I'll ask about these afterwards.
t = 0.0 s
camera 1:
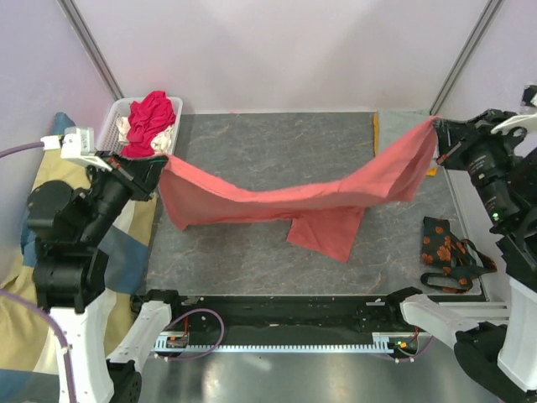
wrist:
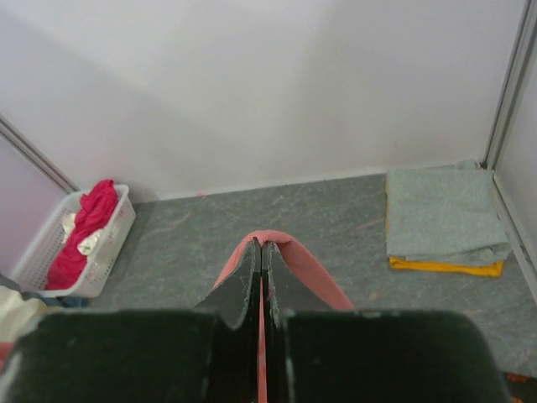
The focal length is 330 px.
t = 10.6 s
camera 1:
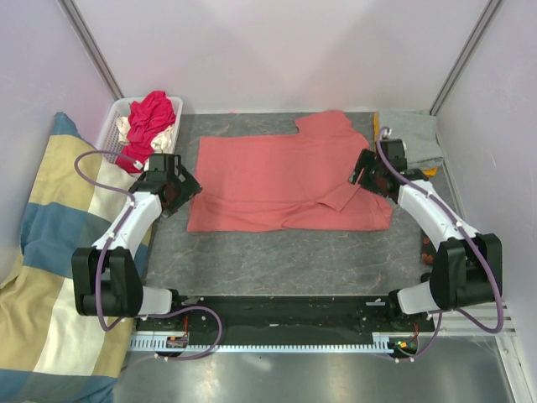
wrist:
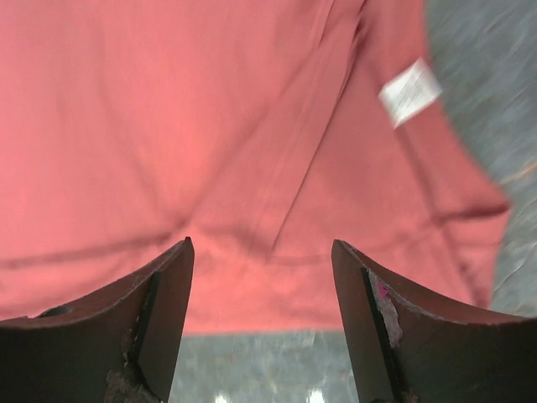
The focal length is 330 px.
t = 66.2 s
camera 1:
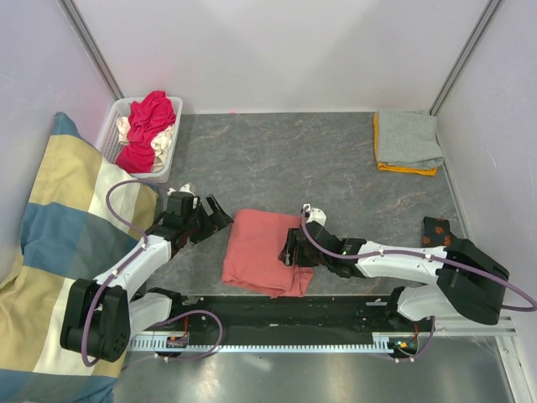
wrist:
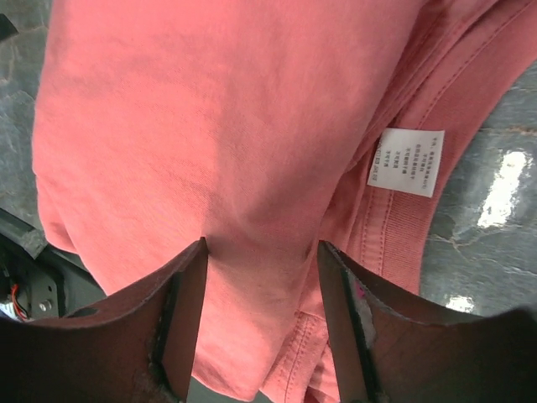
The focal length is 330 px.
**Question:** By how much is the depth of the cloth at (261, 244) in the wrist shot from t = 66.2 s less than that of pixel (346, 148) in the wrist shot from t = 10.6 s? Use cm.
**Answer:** 9cm

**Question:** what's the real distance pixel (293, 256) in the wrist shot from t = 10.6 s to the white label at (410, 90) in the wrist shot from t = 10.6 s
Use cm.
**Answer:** roughly 15cm

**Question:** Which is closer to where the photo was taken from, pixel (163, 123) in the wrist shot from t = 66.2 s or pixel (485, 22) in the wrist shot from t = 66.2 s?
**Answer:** pixel (485, 22) in the wrist shot from t = 66.2 s

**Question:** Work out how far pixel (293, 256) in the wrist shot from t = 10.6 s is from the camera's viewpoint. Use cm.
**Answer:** roughly 26cm

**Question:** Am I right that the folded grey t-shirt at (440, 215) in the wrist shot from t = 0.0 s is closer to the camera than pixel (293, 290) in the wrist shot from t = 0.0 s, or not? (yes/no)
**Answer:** no

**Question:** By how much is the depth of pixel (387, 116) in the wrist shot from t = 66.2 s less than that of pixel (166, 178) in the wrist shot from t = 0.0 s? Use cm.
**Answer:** 84cm

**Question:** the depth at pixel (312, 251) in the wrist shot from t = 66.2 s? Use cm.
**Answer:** roughly 15cm

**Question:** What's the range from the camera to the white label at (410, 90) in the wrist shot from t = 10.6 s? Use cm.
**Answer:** roughly 21cm

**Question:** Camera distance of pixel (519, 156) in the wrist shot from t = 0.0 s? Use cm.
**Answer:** roughly 66cm

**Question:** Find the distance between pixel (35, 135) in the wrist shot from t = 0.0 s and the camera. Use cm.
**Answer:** roughly 90cm

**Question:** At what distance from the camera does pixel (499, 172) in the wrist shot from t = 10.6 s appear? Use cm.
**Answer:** roughly 21cm

